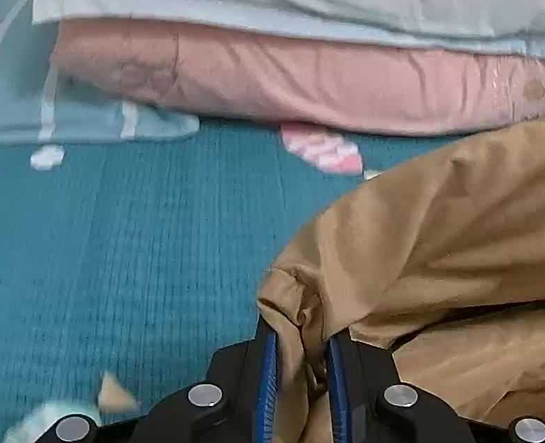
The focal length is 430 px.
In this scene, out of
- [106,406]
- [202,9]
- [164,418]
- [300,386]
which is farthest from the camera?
[202,9]

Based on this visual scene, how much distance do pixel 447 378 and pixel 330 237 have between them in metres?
0.069

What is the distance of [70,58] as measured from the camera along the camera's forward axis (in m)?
0.401

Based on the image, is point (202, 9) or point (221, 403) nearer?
point (221, 403)

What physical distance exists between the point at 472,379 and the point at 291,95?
38.7 centimetres

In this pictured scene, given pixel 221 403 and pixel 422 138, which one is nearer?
pixel 221 403

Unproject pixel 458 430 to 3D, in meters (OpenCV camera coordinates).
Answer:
(0.032, 0.037, 0.065)

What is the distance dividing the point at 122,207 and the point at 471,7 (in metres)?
0.452

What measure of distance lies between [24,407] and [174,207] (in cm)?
23.7

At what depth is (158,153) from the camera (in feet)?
1.532

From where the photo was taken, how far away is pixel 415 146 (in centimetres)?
50.8

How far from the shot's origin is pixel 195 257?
0.387 metres

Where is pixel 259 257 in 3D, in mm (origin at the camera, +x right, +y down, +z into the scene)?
(-12, 33, 391)

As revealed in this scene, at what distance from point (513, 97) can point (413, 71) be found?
0.486 ft

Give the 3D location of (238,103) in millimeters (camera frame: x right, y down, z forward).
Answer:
(-38, -129, 462)

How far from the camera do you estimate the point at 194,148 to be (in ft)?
1.557

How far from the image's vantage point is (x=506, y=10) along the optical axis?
421 mm

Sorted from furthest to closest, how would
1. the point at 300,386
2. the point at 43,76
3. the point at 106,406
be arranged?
the point at 43,76 → the point at 106,406 → the point at 300,386

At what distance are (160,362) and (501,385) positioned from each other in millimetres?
258

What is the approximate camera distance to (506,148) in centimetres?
10.9

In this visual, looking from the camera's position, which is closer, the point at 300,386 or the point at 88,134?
the point at 300,386

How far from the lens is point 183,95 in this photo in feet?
1.502

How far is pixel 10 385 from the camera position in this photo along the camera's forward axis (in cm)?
28.5
